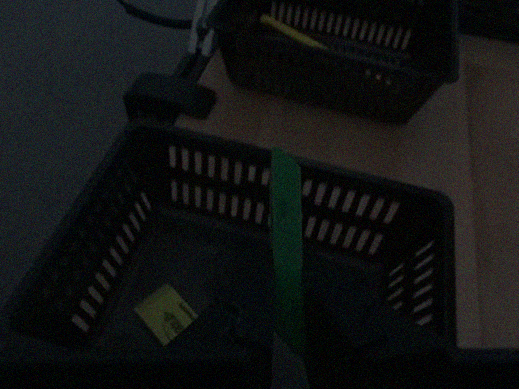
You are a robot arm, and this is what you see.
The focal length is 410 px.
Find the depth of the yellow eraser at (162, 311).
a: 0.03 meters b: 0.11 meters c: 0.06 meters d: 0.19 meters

d

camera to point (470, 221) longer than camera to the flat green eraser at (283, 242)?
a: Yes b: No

a

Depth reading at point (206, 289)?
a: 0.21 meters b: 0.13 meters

a

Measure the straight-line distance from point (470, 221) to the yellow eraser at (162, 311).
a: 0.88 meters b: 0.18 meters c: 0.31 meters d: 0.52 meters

b

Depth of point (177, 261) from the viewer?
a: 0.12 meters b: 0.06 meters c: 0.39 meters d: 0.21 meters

d

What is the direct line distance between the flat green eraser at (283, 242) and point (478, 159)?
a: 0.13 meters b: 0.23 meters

b

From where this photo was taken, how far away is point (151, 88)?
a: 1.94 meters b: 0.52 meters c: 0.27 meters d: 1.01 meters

c

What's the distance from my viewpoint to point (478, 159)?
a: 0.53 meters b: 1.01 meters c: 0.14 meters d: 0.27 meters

d

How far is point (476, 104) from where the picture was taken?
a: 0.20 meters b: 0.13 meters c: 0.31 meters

c

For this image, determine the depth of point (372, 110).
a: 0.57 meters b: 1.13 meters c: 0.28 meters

c

